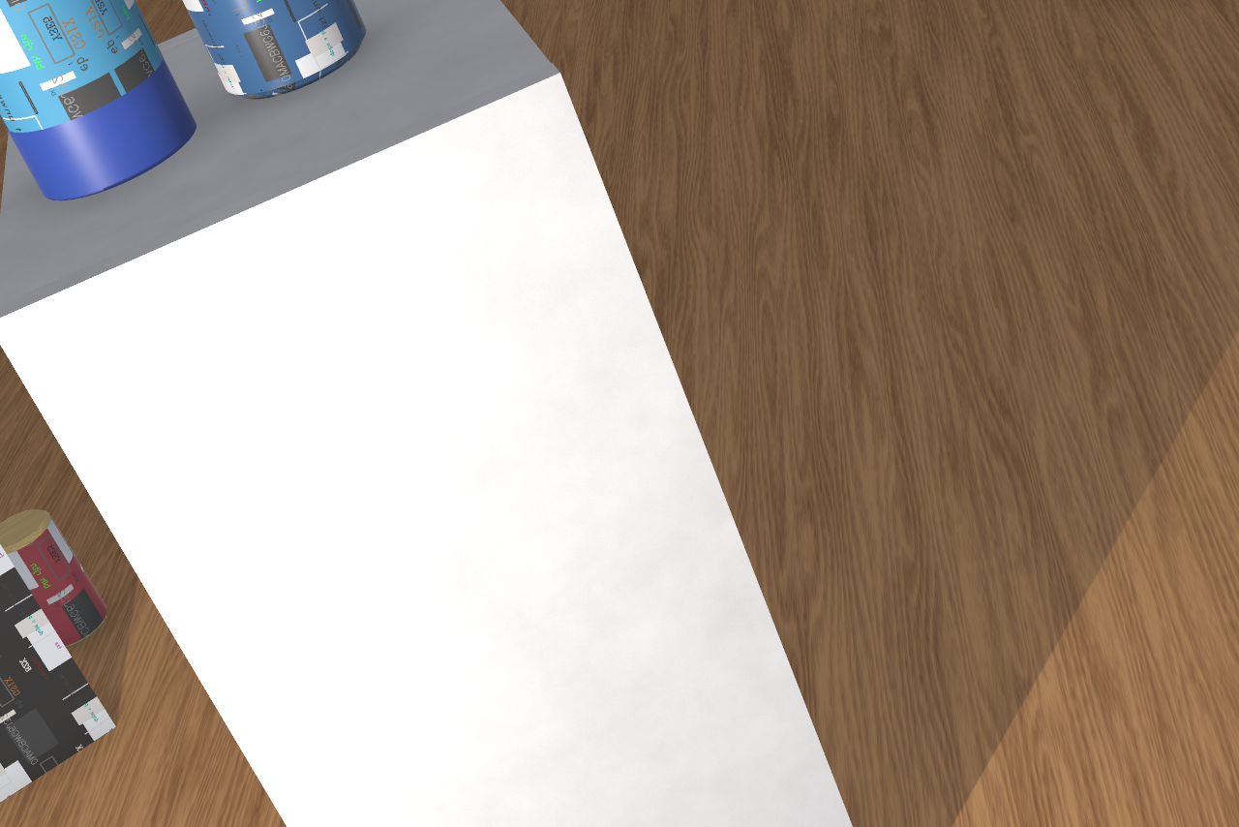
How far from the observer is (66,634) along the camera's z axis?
1.790m

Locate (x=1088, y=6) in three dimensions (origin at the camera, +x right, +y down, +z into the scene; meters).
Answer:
(0.544, -0.472, 2.222)

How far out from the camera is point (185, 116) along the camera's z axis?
998 mm

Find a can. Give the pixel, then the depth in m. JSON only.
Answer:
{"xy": [53, 575], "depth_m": 1.764}

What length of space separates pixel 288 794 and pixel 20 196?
34.9 cm

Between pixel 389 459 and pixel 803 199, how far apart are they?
1.174 metres

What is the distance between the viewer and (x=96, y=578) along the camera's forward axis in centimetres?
189.5

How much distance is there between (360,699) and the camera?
3.314ft

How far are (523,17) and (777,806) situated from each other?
1.977 meters

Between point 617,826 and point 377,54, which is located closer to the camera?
point 377,54

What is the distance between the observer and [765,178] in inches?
84.01

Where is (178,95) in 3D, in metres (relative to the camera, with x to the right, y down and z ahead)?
(-0.230, -0.166, 0.998)

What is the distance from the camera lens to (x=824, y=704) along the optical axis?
1.372 metres

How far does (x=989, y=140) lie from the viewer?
2023mm

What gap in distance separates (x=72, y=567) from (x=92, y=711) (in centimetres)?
18.6

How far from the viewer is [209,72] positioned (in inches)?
42.81

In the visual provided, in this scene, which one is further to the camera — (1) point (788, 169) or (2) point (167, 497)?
(1) point (788, 169)

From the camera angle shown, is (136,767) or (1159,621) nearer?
(1159,621)
